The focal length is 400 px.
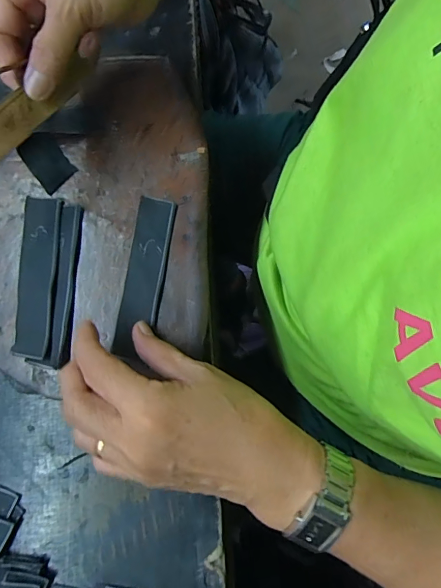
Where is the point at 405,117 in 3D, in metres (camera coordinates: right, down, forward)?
(0.084, -0.080, 0.184)

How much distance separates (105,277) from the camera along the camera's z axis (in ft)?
0.941

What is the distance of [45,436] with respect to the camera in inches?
11.11

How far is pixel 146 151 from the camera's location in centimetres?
30.7

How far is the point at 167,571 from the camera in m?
0.259

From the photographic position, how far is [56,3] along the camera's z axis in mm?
224

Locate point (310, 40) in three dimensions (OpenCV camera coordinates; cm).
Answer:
(28.2, -79.6, 126.0)

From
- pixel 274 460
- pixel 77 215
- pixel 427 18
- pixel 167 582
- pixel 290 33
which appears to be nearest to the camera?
pixel 427 18

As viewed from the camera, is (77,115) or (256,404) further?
(77,115)

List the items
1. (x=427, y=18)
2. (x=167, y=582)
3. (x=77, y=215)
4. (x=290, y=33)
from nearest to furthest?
(x=427, y=18) → (x=167, y=582) → (x=77, y=215) → (x=290, y=33)

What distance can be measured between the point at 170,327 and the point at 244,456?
0.337 feet

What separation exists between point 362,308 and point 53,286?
0.695 ft

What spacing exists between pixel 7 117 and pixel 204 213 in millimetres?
140

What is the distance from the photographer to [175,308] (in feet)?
0.920

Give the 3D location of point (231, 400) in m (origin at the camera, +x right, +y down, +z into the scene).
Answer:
(0.006, 0.058, 0.218)

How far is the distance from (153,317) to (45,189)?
0.439 feet

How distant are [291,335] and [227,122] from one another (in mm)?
266

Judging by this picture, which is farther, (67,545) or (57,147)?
(57,147)

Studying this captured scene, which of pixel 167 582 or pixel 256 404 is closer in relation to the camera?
pixel 256 404

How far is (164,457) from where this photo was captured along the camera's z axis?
20.1 cm

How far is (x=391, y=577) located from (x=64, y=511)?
20.6 centimetres

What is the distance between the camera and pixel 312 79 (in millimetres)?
1184

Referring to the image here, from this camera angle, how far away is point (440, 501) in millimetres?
246
